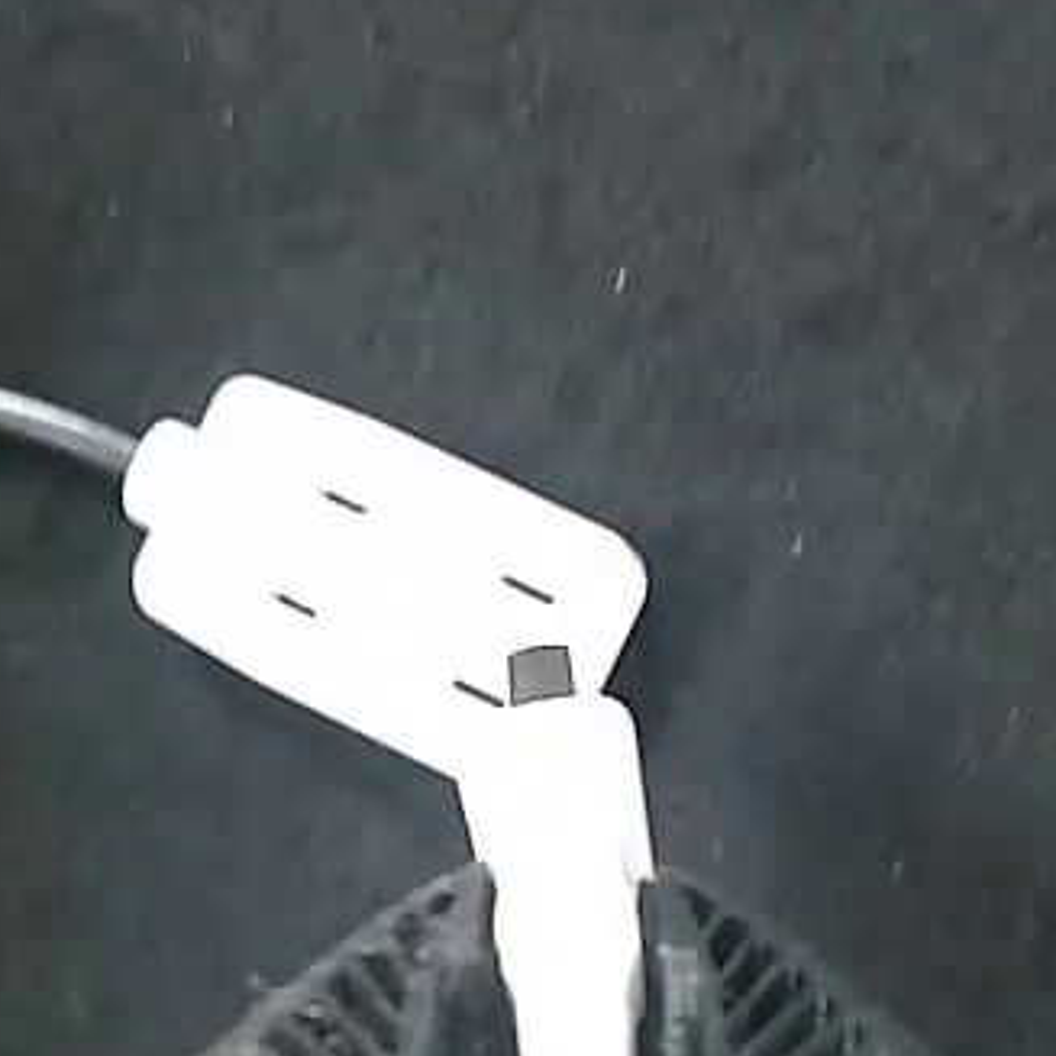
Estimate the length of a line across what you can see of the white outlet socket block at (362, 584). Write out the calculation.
Physical size: about 3.0 cm
Endpoints: (304, 706), (428, 447)
Apparent size = sqrt((428 - 304)^2 + (706 - 447)^2) = 287 px
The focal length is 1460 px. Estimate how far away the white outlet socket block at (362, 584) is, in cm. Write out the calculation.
Distance from the camera = focal length * physical size / apparent size = 1460 * 3.0 / 287 = 15.3 cm
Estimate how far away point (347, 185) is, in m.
0.174
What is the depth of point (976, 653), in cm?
17.2
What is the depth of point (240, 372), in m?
0.173
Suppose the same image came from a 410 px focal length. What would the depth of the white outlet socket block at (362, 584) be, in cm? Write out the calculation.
Distance from the camera = focal length * physical size / apparent size = 410 * 3.0 / 287 = 4.3 cm
